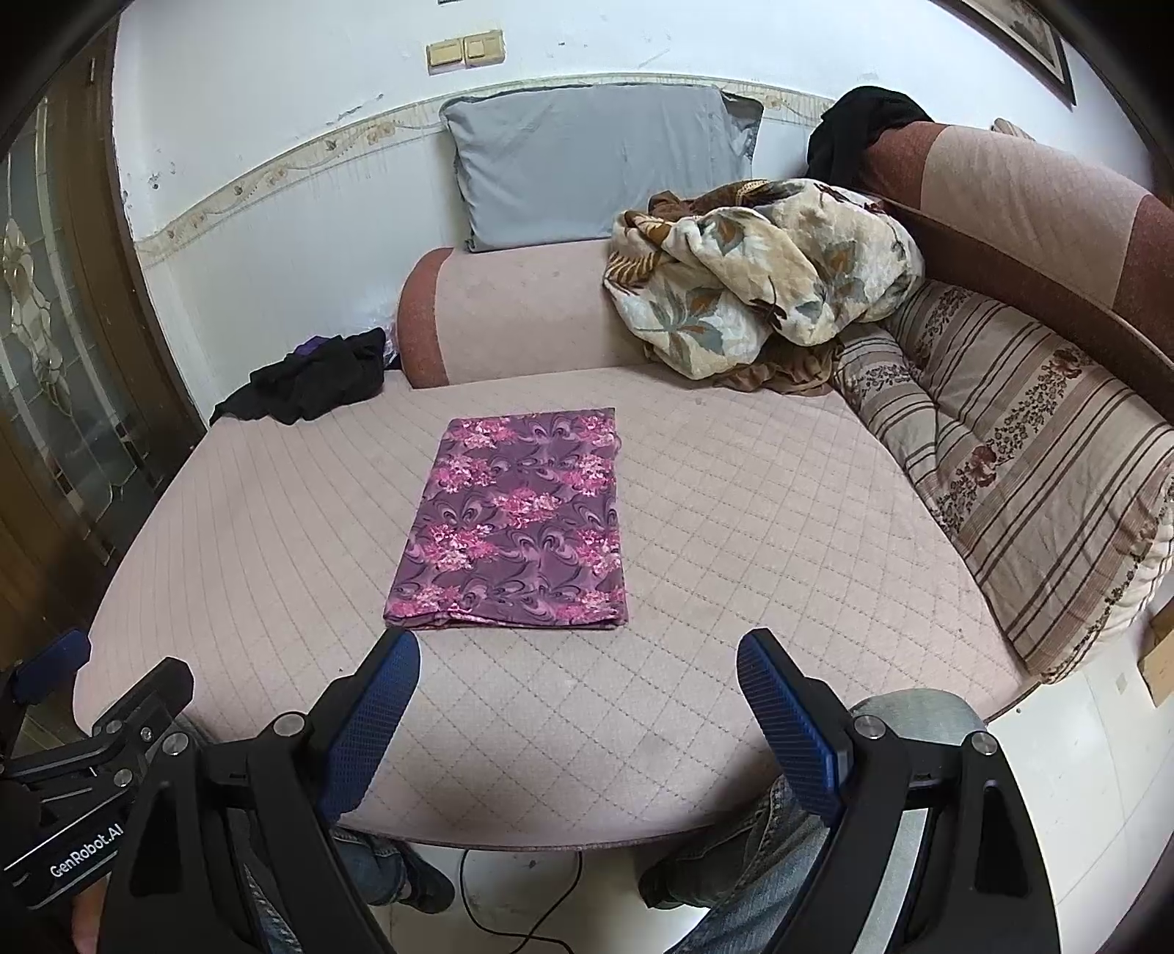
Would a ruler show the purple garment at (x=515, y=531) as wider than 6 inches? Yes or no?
Yes
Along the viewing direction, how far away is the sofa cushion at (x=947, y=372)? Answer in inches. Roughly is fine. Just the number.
19
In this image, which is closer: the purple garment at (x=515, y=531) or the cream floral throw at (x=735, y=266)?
purple garment
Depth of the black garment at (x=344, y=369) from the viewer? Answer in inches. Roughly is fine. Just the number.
29
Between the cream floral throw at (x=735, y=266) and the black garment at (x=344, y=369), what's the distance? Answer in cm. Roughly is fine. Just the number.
69
